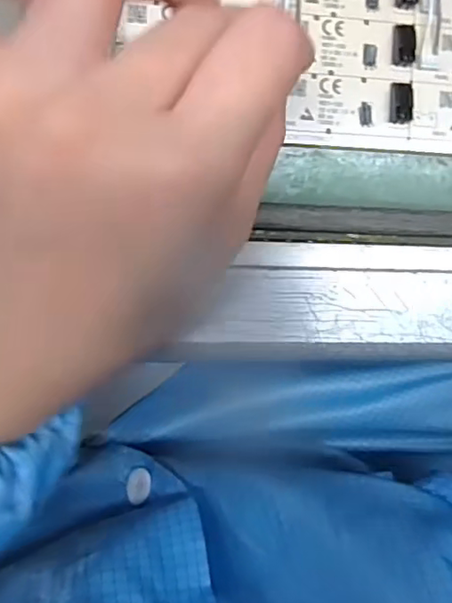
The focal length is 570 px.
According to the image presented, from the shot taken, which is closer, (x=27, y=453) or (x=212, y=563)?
(x=27, y=453)

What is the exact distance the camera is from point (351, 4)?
21.7 cm

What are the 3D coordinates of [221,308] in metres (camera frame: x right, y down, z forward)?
(0.000, 0.001, 0.225)

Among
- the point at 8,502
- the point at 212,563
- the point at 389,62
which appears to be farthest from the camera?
the point at 212,563

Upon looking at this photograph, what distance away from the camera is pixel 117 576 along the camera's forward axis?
0.27 metres

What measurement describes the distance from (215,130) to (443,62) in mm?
151

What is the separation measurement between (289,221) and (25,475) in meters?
0.12

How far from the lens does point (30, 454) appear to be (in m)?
0.19

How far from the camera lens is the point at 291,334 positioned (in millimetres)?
230

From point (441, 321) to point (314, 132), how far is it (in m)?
0.10

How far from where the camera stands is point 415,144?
226 millimetres

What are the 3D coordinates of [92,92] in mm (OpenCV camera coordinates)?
(-29, -47, 125)

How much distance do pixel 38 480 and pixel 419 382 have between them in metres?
0.33

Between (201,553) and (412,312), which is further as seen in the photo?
(201,553)

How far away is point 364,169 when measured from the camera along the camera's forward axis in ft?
0.75

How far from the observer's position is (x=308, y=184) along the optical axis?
0.751ft

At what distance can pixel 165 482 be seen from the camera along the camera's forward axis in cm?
35.1

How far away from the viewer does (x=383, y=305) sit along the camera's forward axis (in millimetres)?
227

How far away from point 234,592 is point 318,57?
0.782 ft

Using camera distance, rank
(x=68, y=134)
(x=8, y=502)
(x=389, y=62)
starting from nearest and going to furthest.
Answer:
(x=68, y=134)
(x=8, y=502)
(x=389, y=62)

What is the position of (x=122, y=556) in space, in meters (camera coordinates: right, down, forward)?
(-0.043, 0.111, 0.282)

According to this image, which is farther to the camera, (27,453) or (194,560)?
(194,560)
